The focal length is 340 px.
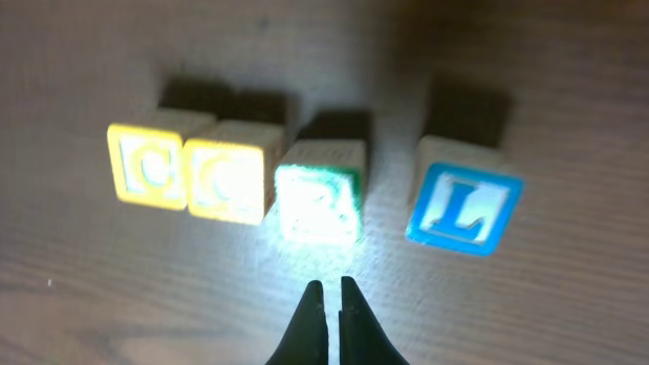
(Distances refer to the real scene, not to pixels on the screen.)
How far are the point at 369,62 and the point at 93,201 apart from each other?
0.154 m

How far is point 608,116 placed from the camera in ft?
0.400

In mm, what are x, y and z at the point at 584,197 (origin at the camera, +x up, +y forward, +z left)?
(-6, 135, -103)

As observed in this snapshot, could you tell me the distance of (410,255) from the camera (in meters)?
0.157

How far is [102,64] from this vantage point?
0.144 m

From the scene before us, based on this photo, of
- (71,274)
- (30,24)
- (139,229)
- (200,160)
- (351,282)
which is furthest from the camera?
(71,274)

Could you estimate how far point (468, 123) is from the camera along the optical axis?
130 mm

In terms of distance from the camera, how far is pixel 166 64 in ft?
0.457

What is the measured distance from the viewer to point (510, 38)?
117 mm

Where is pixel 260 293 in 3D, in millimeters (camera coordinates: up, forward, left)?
(-59, 180, 34)

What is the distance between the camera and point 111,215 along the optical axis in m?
0.175

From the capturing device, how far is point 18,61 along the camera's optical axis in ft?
0.489

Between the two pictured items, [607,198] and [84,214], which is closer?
[607,198]

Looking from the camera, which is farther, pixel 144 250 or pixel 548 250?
pixel 144 250

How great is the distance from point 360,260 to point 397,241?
0.068 ft

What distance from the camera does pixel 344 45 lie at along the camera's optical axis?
4.97 inches

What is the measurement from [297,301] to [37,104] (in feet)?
0.514

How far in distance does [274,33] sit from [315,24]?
0.053 feet

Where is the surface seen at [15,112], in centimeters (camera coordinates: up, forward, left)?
(3.3, 16.0, 14.8)

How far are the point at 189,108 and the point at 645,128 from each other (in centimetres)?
17.5

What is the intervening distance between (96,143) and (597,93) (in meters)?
0.209

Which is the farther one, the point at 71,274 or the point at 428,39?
the point at 71,274

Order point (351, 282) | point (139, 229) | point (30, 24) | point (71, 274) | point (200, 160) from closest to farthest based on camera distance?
point (351, 282) → point (200, 160) → point (30, 24) → point (139, 229) → point (71, 274)
